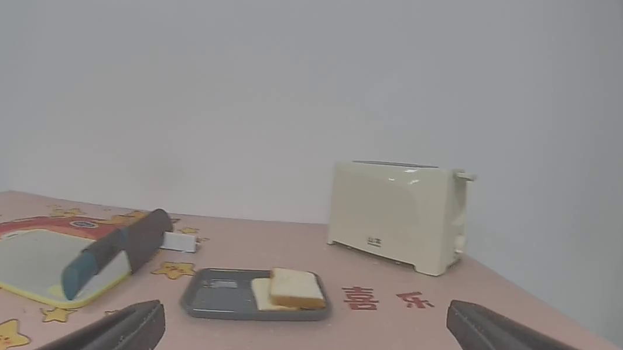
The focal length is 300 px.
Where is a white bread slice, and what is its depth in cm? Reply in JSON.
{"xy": [291, 287], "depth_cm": 31.6}
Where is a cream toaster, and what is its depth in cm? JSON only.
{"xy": [400, 212], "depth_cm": 46.1}
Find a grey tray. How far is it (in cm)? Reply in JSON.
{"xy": [216, 294], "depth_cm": 32.9}
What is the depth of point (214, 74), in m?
0.71
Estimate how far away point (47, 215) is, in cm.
53.2
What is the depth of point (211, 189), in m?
0.71
